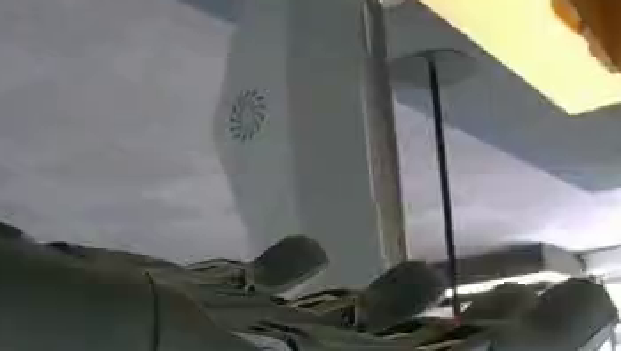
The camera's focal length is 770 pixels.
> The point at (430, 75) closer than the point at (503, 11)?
No
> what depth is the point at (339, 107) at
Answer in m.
About 1.42 metres
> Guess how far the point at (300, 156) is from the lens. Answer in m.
About 1.36 metres
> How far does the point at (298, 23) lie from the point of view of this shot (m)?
About 1.37 metres
